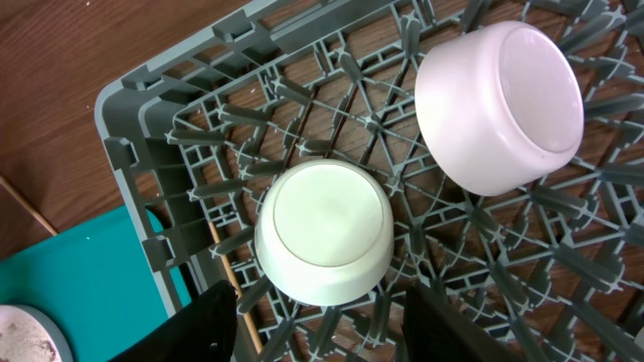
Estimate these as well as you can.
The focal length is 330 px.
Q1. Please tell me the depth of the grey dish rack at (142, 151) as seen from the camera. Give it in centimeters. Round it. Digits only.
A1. 31

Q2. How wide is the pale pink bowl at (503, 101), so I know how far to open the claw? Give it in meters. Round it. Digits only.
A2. 0.10

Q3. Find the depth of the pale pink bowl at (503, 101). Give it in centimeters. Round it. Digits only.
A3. 18

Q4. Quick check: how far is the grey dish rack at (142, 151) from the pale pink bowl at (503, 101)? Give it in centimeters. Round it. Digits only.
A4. 30

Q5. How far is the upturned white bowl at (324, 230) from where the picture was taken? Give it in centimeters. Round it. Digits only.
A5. 23

